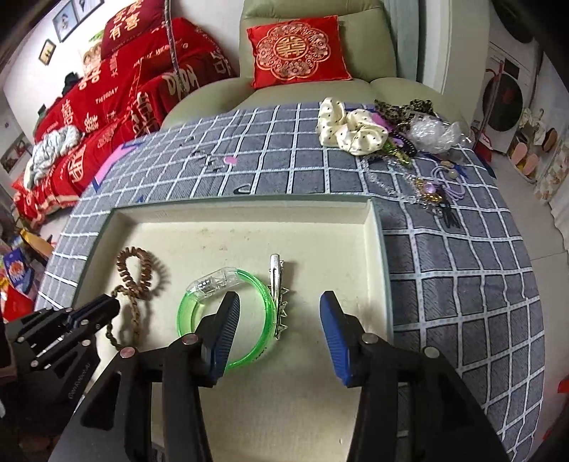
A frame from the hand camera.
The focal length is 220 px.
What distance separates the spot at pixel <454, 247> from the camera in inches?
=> 6 inches.
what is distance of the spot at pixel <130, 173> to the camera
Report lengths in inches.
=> 12 inches.
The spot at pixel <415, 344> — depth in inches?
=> 5 inches.
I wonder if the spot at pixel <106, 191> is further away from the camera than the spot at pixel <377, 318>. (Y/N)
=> Y.
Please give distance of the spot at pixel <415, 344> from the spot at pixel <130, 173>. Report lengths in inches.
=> 18 inches.
